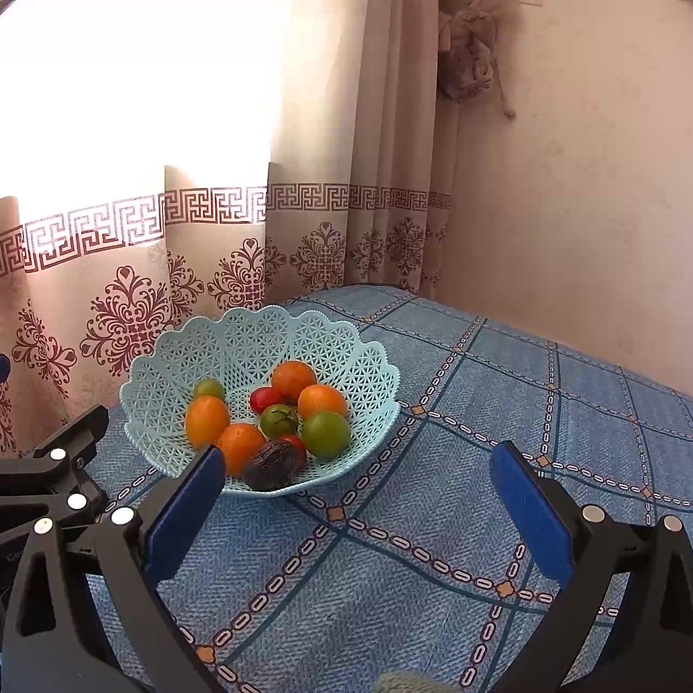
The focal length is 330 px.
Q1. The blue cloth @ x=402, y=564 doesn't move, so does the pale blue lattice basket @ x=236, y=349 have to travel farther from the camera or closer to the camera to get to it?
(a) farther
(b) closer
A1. b

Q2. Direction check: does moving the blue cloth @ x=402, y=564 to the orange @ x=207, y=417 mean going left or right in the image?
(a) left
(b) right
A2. a

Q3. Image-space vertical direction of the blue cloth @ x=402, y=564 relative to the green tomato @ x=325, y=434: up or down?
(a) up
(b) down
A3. b

